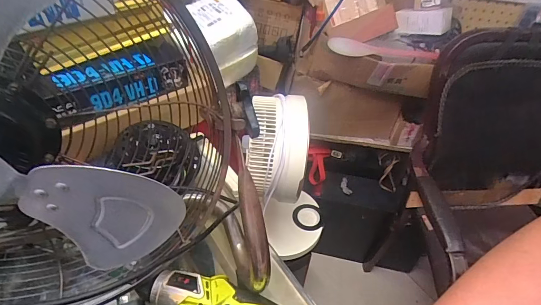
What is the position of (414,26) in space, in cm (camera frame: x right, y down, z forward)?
(42.5, -37.0, 100.8)

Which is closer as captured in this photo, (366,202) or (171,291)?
(171,291)

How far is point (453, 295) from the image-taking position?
1.117 ft

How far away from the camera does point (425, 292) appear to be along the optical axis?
140.2cm

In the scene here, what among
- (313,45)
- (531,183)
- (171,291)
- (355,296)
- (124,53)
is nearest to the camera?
(171,291)

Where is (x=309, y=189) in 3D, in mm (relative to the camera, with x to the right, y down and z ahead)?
(145, 137, 1283)

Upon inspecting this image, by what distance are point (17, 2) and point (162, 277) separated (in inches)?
11.81

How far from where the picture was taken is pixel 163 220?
332 millimetres

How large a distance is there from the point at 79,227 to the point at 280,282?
0.832ft

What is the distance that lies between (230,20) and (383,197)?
32.83 inches

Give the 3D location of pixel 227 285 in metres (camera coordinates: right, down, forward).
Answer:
(-0.049, 0.153, 0.392)

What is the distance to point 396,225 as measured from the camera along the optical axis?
3.806 ft

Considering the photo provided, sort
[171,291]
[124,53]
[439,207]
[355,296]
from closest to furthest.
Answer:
[171,291], [124,53], [439,207], [355,296]

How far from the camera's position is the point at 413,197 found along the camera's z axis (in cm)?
107.3

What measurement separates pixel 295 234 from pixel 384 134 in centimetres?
48.3

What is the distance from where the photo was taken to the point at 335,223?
129.1 centimetres

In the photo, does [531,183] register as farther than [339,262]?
No

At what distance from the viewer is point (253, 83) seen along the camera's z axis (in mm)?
931

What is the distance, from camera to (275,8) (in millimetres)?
1037

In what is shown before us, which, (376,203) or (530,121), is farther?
(376,203)

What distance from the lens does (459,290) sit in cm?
34.1

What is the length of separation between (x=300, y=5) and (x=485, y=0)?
565mm

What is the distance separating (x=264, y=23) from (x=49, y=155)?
866 mm
